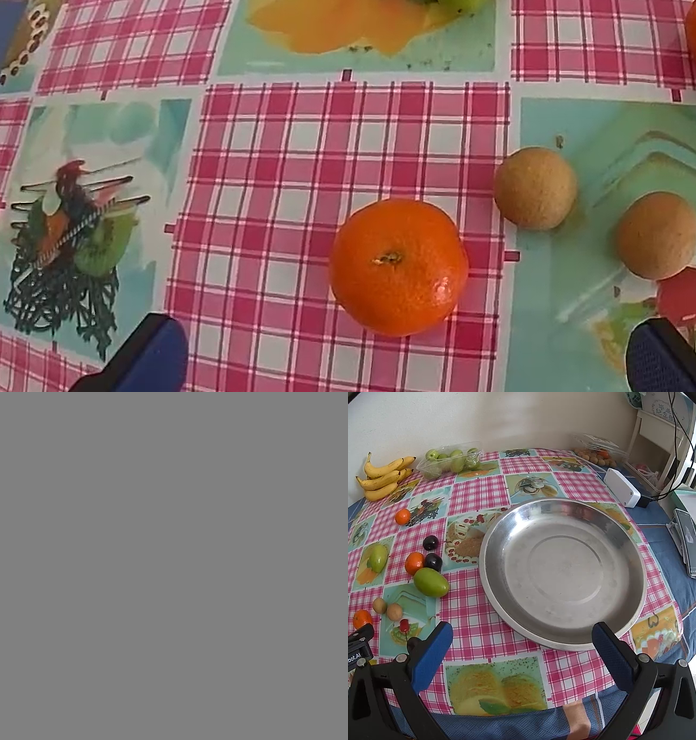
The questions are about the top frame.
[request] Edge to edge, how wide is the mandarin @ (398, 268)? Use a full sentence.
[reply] To grasp the mandarin @ (398, 268), the gripper must open about 3.9 cm.
